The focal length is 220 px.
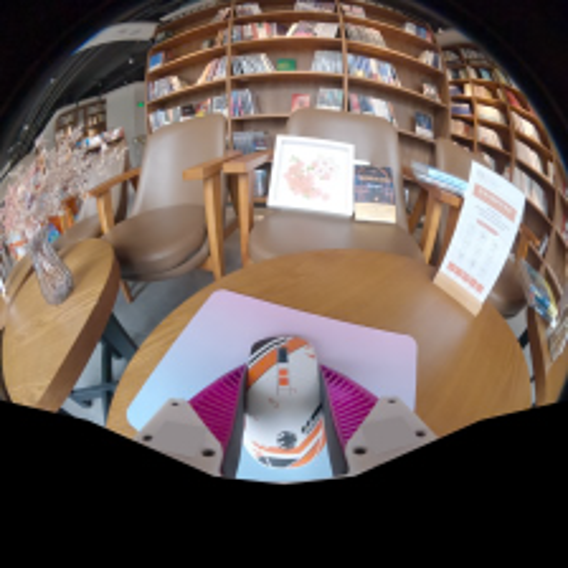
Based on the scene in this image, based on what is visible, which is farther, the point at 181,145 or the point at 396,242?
the point at 181,145

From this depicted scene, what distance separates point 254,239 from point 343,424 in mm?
535

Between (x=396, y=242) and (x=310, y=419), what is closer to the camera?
(x=310, y=419)

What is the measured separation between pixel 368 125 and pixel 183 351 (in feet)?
3.05

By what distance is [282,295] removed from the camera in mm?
286

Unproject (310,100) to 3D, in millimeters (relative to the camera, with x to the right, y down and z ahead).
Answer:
(213, -1472, 1313)

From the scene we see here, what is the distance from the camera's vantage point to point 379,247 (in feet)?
1.83

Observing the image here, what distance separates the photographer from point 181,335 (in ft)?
0.76

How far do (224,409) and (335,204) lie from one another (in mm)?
723

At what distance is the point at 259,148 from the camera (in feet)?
4.93

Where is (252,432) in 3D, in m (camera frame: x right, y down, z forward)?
(-0.023, 0.107, 0.131)

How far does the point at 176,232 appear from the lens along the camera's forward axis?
64.0cm

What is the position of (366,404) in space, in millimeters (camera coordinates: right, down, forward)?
(44, 65, 100)

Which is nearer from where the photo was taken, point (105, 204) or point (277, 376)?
point (277, 376)

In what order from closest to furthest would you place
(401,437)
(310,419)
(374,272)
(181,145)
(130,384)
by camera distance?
(401,437)
(310,419)
(130,384)
(374,272)
(181,145)

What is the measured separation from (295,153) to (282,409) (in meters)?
0.79

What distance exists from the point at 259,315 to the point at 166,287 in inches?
39.60

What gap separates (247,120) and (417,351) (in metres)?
2.05

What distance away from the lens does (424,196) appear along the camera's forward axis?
31.83 inches

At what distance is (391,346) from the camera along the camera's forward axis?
0.728 feet

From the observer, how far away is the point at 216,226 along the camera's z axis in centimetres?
65.5

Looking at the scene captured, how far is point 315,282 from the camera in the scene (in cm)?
30.6

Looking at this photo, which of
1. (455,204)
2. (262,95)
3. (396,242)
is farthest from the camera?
(262,95)
